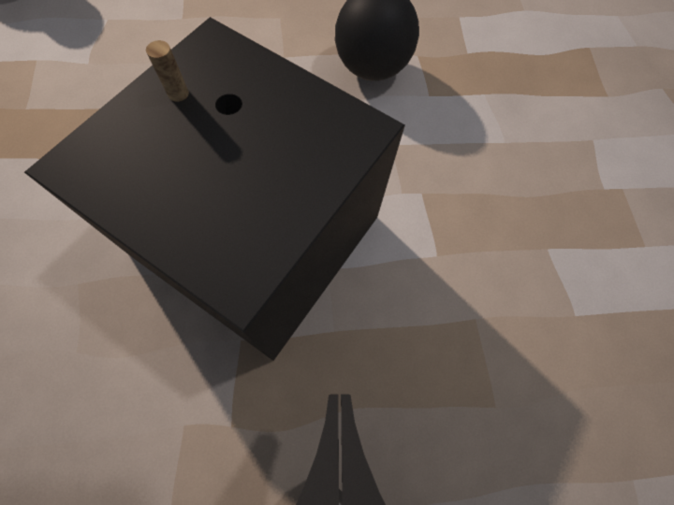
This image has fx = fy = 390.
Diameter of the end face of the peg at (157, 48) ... 0.7cm
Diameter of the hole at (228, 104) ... 0.9cm
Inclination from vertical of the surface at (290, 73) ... 90°
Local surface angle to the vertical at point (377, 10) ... 66°
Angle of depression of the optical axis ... 68°
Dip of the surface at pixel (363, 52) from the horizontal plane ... 76°
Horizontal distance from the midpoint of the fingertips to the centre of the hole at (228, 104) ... 9.4cm
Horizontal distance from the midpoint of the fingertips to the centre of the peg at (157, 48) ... 10.5cm
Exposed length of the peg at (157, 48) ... 1.6cm
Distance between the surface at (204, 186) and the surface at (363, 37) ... 11.8cm
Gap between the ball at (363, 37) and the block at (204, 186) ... 5.6cm
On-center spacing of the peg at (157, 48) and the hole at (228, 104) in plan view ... 1.7cm
